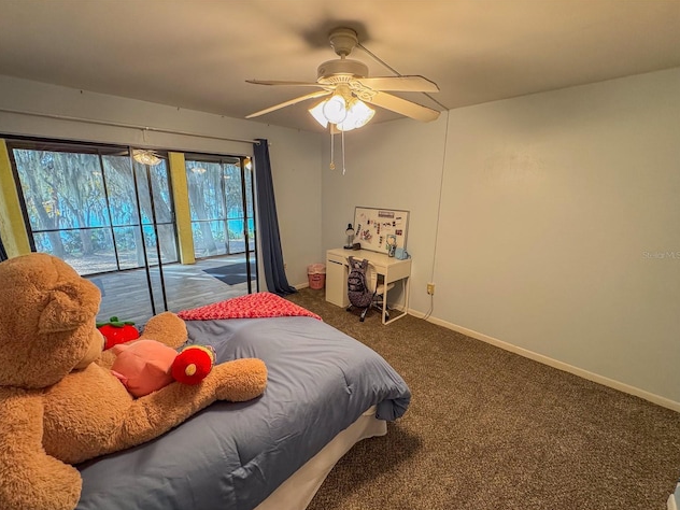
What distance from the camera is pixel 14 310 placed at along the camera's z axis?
76 cm

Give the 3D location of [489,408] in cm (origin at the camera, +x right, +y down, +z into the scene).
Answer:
(103, 106, 198)

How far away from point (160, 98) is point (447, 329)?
140 inches

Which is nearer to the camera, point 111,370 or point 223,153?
point 111,370

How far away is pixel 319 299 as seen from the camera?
383cm

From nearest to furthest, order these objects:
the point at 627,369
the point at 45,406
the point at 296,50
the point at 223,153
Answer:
the point at 45,406
the point at 296,50
the point at 627,369
the point at 223,153

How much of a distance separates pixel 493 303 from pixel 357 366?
1.90 m

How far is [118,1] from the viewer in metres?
1.19

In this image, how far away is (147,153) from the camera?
285 cm

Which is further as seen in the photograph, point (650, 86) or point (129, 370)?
point (650, 86)

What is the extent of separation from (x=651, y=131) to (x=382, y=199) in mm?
2224

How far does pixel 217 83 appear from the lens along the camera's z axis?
2.14m

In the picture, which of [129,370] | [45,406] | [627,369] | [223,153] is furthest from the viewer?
[223,153]

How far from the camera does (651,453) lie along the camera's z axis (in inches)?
65.4

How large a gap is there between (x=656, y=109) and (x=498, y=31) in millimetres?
1354

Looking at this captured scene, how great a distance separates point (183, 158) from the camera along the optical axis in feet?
11.6

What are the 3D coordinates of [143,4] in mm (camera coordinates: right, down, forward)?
(-836, -1064, 1214)

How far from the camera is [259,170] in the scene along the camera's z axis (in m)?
3.43

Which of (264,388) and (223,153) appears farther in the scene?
(223,153)

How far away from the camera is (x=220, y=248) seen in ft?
16.4

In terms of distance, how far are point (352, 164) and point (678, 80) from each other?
2749mm

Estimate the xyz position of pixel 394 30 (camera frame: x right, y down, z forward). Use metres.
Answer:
(0.26, -1.09, 1.40)

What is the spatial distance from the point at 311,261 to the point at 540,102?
3207 millimetres
